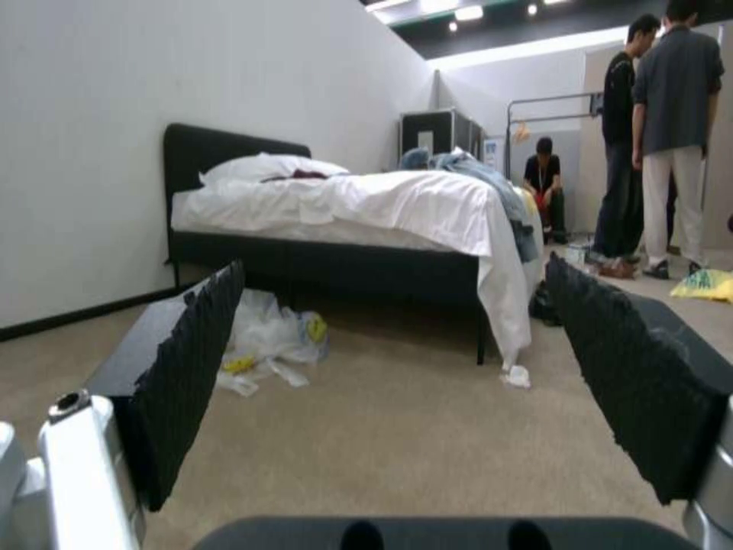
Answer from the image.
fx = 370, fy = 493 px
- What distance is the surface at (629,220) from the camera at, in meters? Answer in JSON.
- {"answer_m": 3.43}
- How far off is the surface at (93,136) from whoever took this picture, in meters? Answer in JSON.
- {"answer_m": 1.98}
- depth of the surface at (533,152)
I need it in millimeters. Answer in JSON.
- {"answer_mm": 5171}
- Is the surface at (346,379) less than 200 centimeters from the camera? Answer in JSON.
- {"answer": true}
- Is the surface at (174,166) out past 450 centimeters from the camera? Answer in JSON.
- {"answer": false}
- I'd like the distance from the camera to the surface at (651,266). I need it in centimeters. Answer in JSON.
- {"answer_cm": 300}
